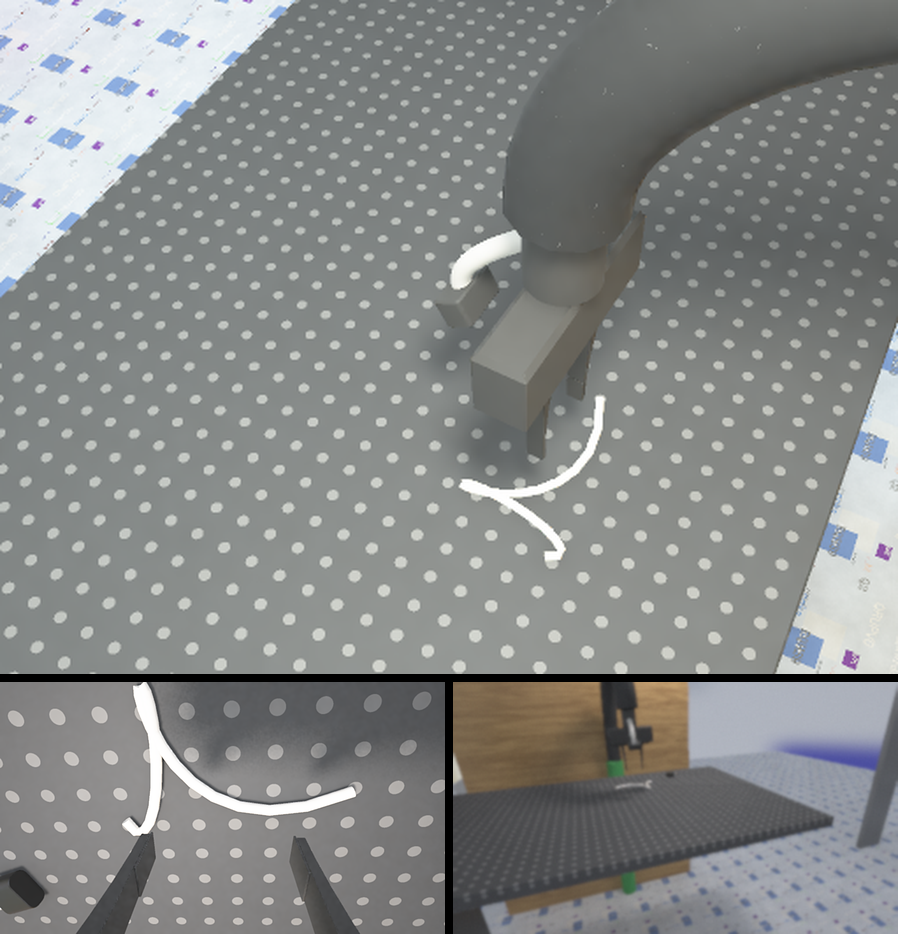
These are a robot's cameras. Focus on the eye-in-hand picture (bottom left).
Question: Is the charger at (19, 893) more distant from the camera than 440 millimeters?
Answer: no

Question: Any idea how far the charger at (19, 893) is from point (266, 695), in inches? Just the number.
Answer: 8.7

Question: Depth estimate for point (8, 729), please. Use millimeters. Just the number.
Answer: 155

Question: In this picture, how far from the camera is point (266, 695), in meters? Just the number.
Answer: 0.140

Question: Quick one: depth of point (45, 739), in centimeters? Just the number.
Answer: 15.7

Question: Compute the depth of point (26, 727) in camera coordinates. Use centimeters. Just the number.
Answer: 15.4

